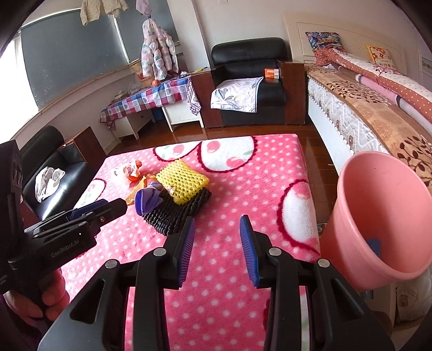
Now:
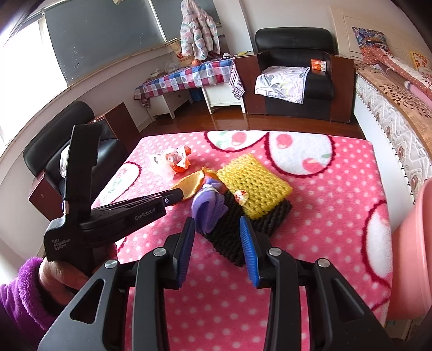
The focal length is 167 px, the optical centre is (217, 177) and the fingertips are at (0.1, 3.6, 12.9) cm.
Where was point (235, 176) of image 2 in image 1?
[168, 176]
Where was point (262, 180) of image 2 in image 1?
[186, 176]
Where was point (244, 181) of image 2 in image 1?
[173, 179]
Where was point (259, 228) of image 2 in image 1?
[183, 210]
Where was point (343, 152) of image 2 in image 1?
[264, 147]
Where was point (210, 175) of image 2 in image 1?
[152, 179]
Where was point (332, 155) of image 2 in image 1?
[253, 151]
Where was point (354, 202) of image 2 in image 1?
[271, 184]
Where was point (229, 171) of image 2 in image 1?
[164, 174]
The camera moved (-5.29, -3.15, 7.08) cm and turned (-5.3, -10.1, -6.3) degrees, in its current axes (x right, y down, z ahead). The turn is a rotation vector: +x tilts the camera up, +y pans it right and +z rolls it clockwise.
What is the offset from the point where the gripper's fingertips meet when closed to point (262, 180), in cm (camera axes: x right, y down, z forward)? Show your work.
In image 1: (186, 176)
Lens distortion: small
Corrected for the turn = (186, 176) rotated by (5.3, 10.1, 6.3) degrees = (217, 159)
Disparity in x = 217 - 262 = -45 px
Pixels from centre = 217 - 217 = 0 px
Depth = (focal length · move right - pixels from centre · move ahead) / disparity = (167 · (-5.29) - 0 · 7.08) / (-45) = (-883.43 - 0) / (-45) = -883.43 / (-45) = 19.6 cm
Right of the camera = (x - centre x) · depth / focal length = (262 - 217) · 19.6 / 167 = 5.3 cm
Down from the camera = (y - centre y) · depth / focal length = (180 - 177) · 19.6 / 167 = 0.4 cm
Offset = (right, down, depth) - fingertips = (5.3, 0.4, 19.6) - (0.1, 3.6, 12.9) = (5.2, -3.2, 6.7) cm
Between the fingers? no
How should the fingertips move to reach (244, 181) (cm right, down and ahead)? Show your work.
In image 1: (173, 179)
Lens distortion: small
Corrected for the turn = (173, 179) rotated by (5.3, 10.1, 6.3) degrees = (204, 161)
Disparity in x = 204 - 244 = -40 px
Pixels from centre = 204 - 217 = -13 px
Depth = (focal length · move right - pixels from centre · move ahead) / disparity = (167 · (-5.29) - (-13) · 7.08) / (-40) = (-883.43 - (-92.04)) / (-40) = -791.39 / (-40) = 19.8 cm
Right of the camera = (x - centre x) · depth / focal length = (244 - 217) · 19.8 / 167 = 3.2 cm
Down from the camera = (y - centre y) · depth / focal length = (181 - 177) · 19.8 / 167 = 0.5 cm
Offset = (right, down, depth) - fingertips = (3.2, 0.5, 19.8) - (0.1, 3.6, 12.9) = (3.1, -3.1, 6.9) cm
Between the fingers? no
